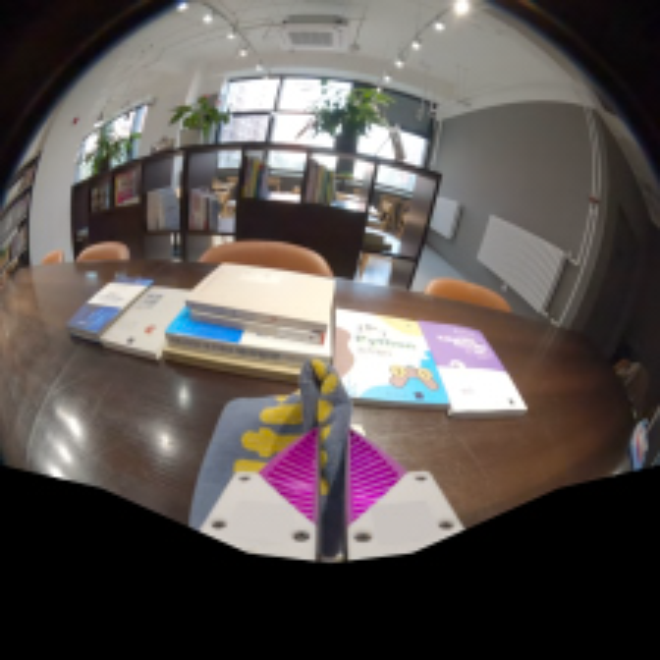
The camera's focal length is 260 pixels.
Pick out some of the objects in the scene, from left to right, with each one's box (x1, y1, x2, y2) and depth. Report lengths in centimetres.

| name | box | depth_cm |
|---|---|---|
| dark wooden bookshelf | [71, 141, 442, 289] | 134.4 |
| white book | [100, 286, 189, 359] | 37.1 |
| thick beige book | [162, 345, 301, 383] | 34.6 |
| blue white book | [165, 306, 333, 365] | 33.4 |
| thick beige book | [186, 262, 336, 333] | 38.6 |
| orange chair | [200, 242, 333, 277] | 74.1 |
| blue yellow book | [333, 309, 448, 410] | 41.8 |
| purple white book | [418, 321, 527, 418] | 40.5 |
| orange chair | [424, 277, 513, 312] | 77.7 |
| white radiator | [477, 215, 566, 315] | 201.9 |

